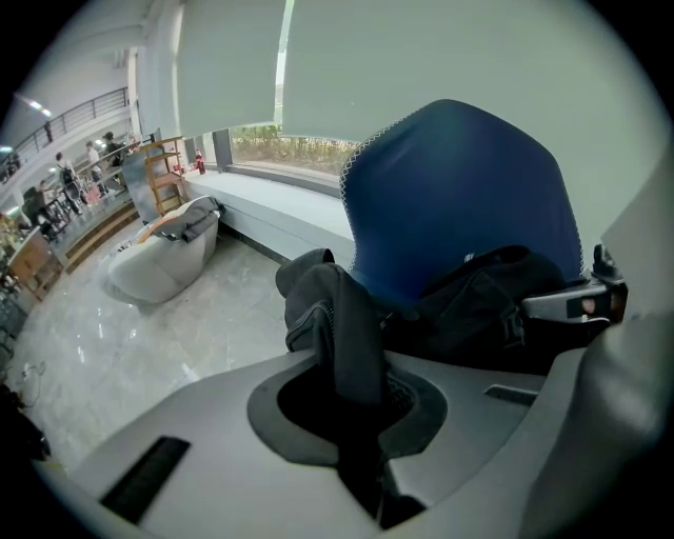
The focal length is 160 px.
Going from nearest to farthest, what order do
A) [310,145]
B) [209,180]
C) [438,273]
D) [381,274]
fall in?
[438,273]
[381,274]
[310,145]
[209,180]

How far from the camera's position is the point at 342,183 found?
0.23m

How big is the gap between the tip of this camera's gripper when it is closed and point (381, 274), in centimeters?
25.9

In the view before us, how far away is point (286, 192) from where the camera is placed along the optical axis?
0.80m

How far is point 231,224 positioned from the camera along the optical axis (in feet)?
3.22

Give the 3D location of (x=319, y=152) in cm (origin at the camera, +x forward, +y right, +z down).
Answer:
(85.4, -11.2, -72.3)

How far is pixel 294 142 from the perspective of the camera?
0.87 meters

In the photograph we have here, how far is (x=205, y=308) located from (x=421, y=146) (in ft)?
3.36

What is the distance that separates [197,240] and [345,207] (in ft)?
2.60

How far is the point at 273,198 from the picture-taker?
735 mm

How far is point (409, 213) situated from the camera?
25.1cm

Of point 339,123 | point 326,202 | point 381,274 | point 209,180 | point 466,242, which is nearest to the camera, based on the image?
point 466,242

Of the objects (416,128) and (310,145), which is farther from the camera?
(310,145)

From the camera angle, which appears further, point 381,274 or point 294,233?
point 294,233

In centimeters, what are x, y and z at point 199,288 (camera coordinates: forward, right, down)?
(74.0, -79.2, 11.9)

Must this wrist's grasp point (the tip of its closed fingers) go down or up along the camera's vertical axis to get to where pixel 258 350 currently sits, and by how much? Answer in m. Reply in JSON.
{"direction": "down", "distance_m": 0.292}

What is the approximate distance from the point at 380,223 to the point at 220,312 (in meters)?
0.83

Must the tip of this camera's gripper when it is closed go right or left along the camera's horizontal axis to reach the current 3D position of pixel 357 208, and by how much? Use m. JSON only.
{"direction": "right", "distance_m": 0.026}

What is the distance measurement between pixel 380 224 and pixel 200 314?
91.4 centimetres

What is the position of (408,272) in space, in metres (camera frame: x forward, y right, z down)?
(0.315, 0.147, 0.008)

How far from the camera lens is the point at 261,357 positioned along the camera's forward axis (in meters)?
0.57

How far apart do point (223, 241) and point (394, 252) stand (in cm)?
122.0

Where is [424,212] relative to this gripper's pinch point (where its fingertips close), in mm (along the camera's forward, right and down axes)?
(132, 140, -149)

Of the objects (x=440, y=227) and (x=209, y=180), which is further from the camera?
(x=209, y=180)

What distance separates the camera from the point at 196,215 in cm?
58.9

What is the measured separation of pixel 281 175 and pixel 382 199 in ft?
2.96

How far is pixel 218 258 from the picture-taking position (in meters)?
0.91
